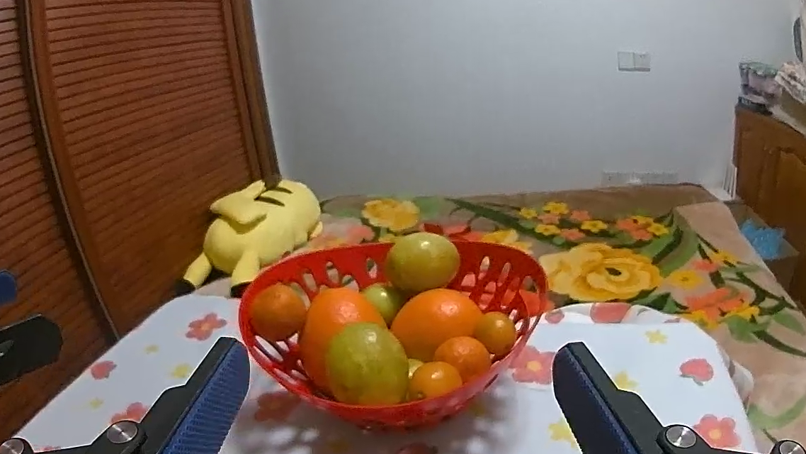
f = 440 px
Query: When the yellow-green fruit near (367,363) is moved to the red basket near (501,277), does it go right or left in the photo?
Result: right
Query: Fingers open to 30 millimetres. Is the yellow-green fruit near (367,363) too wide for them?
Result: yes
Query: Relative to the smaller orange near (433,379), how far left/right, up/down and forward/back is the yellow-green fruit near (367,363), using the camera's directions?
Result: left 43 millimetres, up 14 millimetres, back 6 millimetres
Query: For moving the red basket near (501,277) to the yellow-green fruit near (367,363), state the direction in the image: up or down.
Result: down
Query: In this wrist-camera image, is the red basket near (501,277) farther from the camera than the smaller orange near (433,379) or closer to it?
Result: farther
